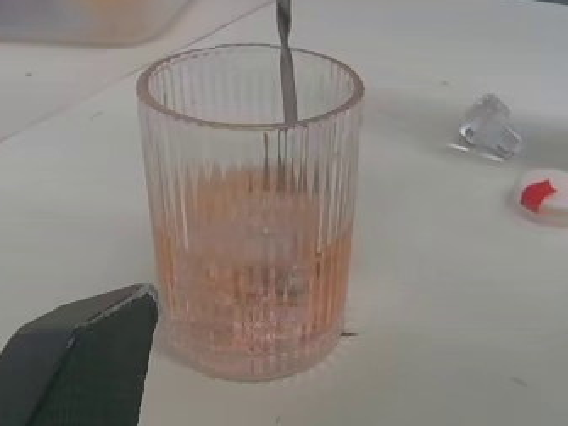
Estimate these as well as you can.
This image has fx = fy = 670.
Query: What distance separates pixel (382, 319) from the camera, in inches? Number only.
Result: 10.1
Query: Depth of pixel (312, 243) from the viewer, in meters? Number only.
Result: 0.207
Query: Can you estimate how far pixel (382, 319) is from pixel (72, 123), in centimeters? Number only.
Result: 24.6
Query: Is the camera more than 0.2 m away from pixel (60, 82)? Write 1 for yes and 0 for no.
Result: 1
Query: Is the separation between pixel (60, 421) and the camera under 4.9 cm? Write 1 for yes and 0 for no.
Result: 0
